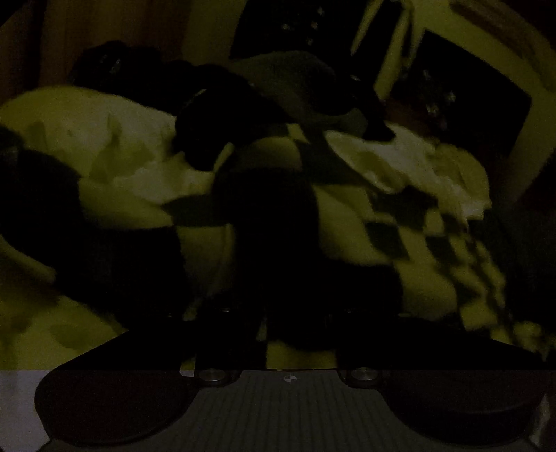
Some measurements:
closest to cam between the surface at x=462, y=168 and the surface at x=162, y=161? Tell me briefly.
Going with the surface at x=162, y=161.
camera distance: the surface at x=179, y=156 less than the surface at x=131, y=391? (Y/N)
N
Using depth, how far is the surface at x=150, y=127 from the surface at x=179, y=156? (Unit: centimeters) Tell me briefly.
Close to 6.1 centimetres.
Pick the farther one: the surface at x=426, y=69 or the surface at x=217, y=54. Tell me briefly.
The surface at x=217, y=54, I'd say.
